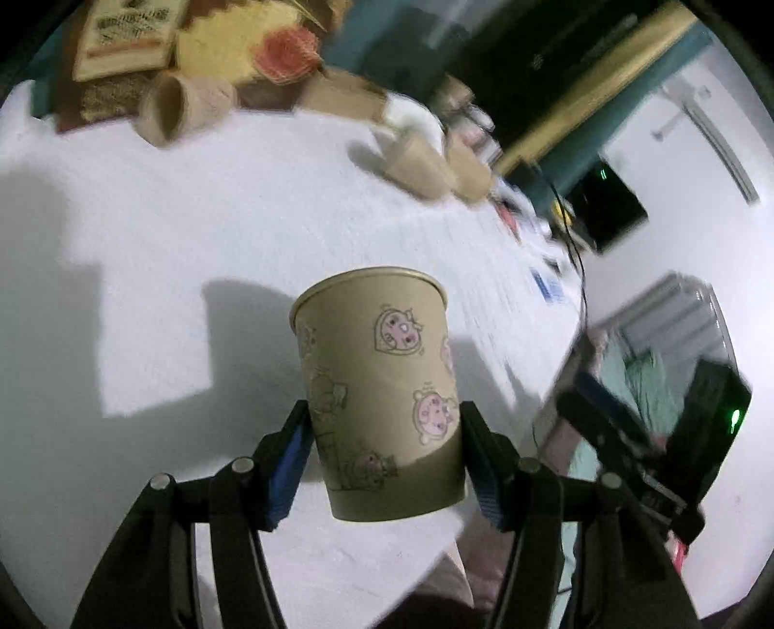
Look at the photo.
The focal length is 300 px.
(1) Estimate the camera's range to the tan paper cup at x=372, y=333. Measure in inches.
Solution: 3.8 in
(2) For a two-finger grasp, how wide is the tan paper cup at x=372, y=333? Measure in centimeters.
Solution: 5.3 cm
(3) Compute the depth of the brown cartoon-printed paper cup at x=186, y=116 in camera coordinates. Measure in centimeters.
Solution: 16.4 cm
